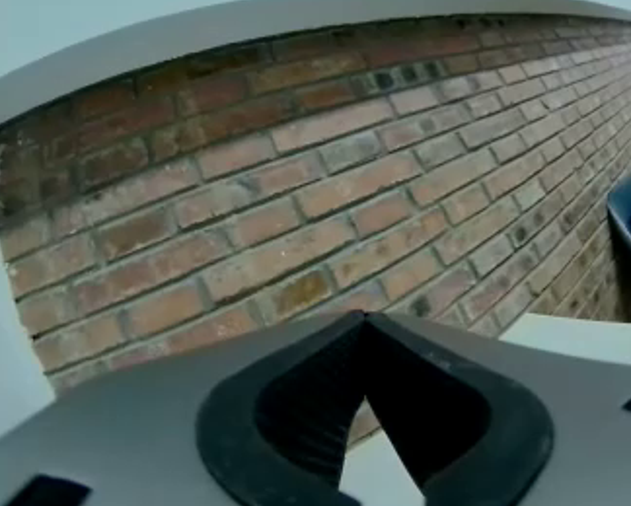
Prompt: So how far away from us is pixel (189, 78) in this picture (mm)? Tell me briefly.
Response: 409 mm.

Prompt: In this picture, how far from the camera is pixel (604, 47) (mm)? Tell me briefly.
Response: Estimated at 701 mm.

Prompt: Note to self: check how much farther pixel (441, 312) is from the camera than pixel (199, 143). Report lengths in mm. Answer in a sentence.
Response: It's 70 mm deeper.

Prompt: What depth would a depth sensor at the camera report for pixel (536, 324) (mm)? Tell me briefly.
Response: About 474 mm from the camera.

Prompt: By what amount is pixel (585, 164) deeper than pixel (287, 216) (mm)? Answer in a sentence.
Response: It's 157 mm deeper.

